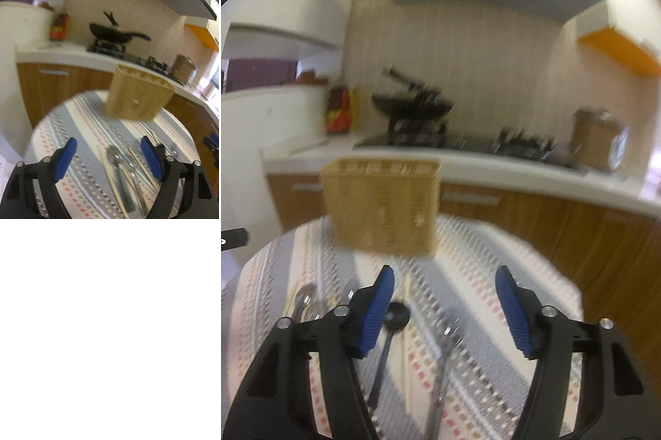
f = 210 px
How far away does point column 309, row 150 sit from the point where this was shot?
approx. 55.8 cm
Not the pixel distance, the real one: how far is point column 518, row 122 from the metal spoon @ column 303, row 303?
approx. 108.2 cm
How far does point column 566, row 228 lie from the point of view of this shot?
approx. 54.4 cm
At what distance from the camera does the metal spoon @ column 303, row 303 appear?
approx. 23.5 cm
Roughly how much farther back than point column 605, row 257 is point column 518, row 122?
approx. 32.4 cm
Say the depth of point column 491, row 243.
approx. 37.4 cm
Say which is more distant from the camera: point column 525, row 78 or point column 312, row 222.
point column 525, row 78
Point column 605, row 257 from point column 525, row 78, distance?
approx. 88.7 cm
